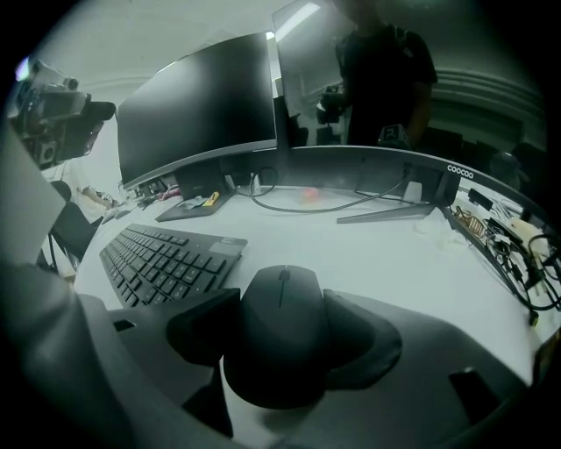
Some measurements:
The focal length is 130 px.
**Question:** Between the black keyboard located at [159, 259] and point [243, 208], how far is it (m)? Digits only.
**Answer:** 0.202

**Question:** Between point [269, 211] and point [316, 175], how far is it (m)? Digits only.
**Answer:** 0.173

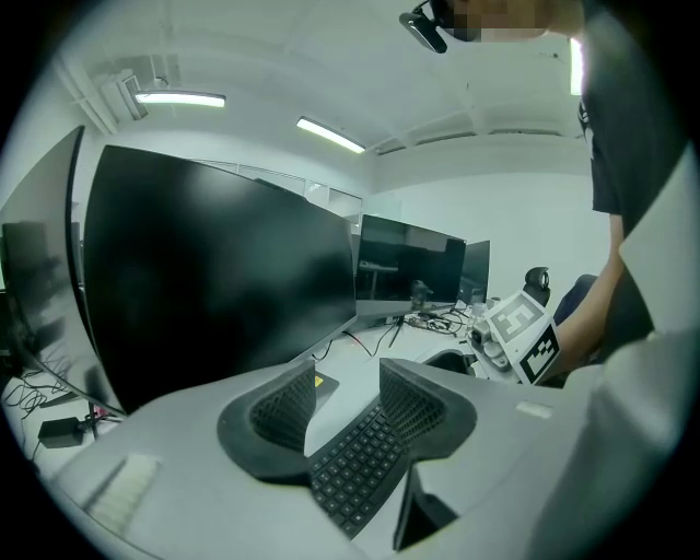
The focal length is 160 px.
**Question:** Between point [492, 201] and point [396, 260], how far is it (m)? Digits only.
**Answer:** 2.758

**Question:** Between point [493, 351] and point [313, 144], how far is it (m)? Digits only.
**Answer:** 3.767

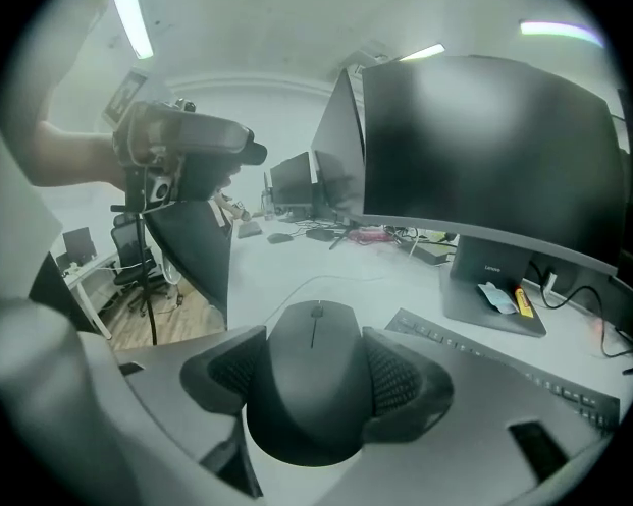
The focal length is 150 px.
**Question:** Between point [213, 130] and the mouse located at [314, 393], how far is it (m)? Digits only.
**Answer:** 0.196

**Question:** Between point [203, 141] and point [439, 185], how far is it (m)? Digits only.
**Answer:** 0.292

